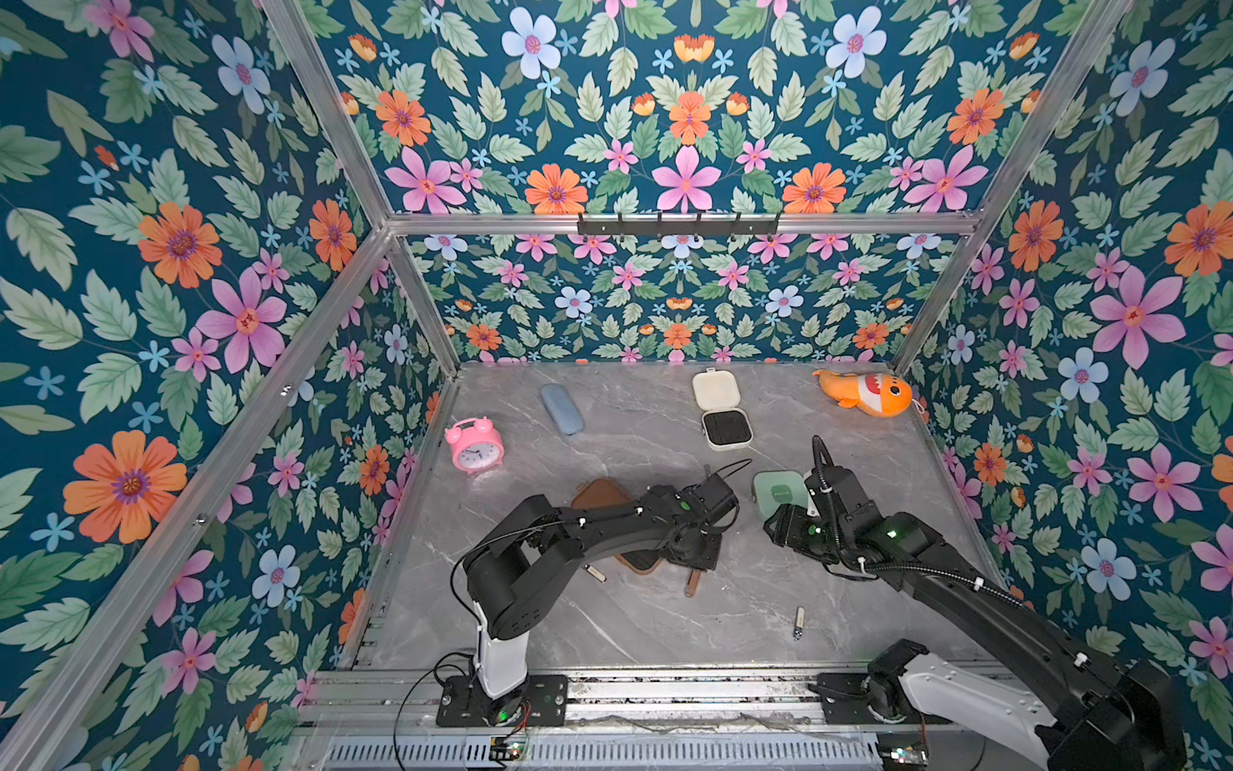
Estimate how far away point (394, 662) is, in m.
0.797
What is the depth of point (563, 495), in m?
0.982
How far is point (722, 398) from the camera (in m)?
1.139
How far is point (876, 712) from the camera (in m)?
0.728
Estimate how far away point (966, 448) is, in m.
1.033
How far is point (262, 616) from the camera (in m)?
0.687
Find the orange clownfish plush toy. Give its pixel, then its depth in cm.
(876, 394), 105.5 cm
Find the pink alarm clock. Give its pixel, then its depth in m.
(476, 446), 0.985 m
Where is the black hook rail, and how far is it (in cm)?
(621, 228), 93.8 cm
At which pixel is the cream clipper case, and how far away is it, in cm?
(726, 426), 109.8 cm
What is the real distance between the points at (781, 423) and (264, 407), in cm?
95.8
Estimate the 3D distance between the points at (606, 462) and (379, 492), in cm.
46.9
